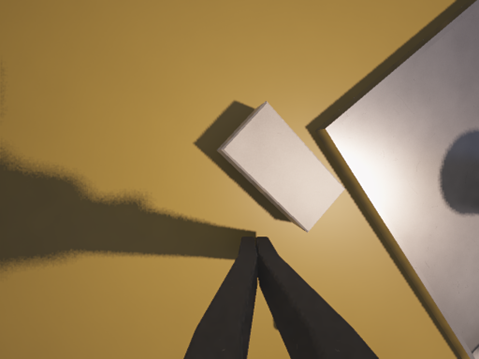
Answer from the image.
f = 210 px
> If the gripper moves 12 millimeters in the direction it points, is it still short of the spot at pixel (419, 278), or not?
yep
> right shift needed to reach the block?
yep
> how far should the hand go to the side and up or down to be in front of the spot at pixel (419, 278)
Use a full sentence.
To point right at the spot at pixel (419, 278), I need to shift 135 millimeters right and 34 millimeters down.
